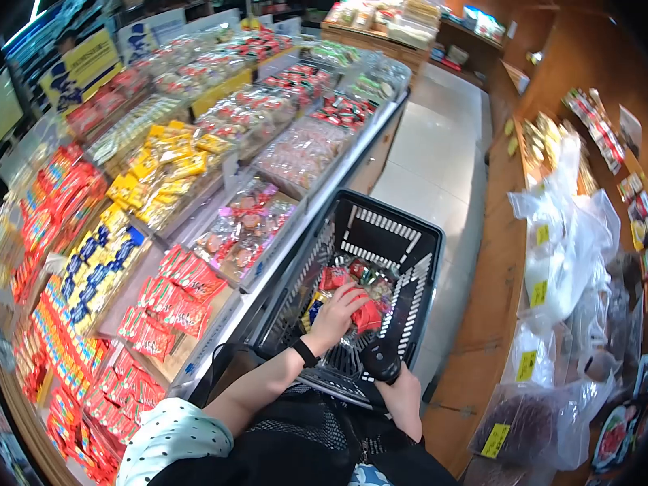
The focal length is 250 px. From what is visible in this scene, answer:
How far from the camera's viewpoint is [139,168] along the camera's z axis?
0.444 m

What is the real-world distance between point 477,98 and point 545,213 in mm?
3910

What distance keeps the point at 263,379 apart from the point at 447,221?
6.045 ft

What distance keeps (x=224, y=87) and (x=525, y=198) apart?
4.188ft

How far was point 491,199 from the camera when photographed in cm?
171.0

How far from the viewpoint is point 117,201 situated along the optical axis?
0.441 m

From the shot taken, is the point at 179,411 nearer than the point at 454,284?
Yes

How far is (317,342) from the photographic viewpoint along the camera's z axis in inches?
16.51

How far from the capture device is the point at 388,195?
168.4 centimetres

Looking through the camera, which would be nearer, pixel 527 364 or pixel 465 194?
pixel 527 364

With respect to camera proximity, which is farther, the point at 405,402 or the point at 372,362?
the point at 372,362

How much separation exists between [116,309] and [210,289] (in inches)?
9.77

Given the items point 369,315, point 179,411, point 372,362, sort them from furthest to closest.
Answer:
point 369,315, point 372,362, point 179,411

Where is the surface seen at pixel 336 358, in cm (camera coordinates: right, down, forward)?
(4.0, 33.5, 66.7)

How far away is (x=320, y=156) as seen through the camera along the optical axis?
732 millimetres

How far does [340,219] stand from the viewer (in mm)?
718

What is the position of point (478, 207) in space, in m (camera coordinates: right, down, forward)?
(1.354, -0.316, 1.861)

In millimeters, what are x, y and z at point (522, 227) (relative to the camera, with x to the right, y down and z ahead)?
(1042, -88, 993)

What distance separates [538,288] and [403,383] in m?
0.756

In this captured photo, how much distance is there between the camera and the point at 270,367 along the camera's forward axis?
1.219 ft

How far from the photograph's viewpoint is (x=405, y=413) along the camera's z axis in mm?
309

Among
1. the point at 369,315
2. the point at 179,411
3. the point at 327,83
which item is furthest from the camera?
the point at 327,83

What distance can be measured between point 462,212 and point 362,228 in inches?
61.08
